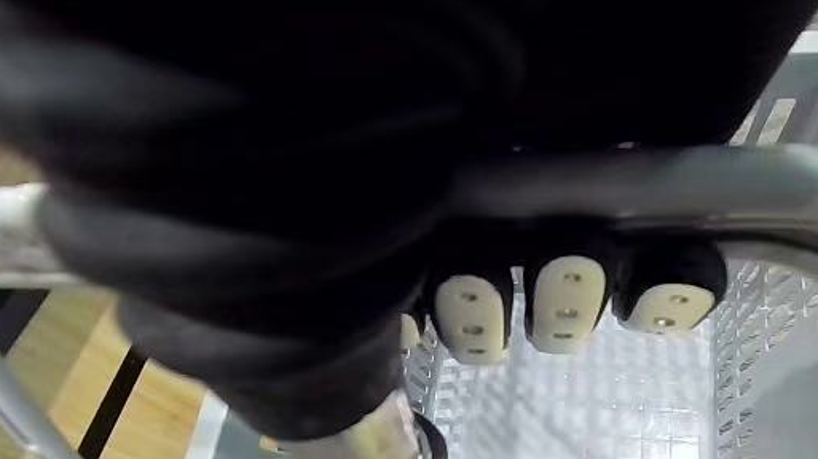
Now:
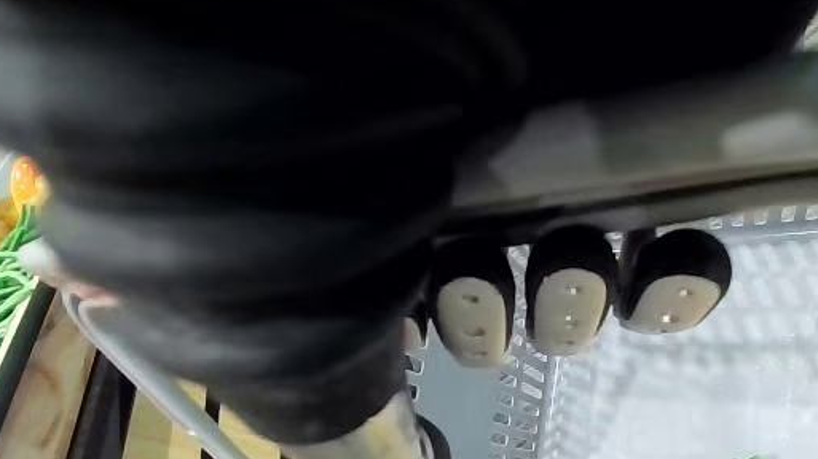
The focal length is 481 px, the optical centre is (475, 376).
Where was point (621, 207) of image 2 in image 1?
on the gripper
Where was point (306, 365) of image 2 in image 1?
on the gripper
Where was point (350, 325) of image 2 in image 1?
on the gripper
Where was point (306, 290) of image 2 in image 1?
on the gripper
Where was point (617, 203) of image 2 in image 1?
on the gripper
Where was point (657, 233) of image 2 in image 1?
on the gripper
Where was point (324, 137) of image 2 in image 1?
on the gripper
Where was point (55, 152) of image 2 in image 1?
on the gripper
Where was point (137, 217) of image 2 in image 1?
on the gripper
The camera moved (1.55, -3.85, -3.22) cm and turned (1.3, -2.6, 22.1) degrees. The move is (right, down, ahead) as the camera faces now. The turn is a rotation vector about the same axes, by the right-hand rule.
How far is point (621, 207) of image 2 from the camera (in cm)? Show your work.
In image 1: it moves with the camera, so can't triangulate
Estimated depth ~ 7.4 cm
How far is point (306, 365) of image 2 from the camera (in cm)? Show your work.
In image 1: it moves with the camera, so can't triangulate
Estimated depth ~ 6.3 cm
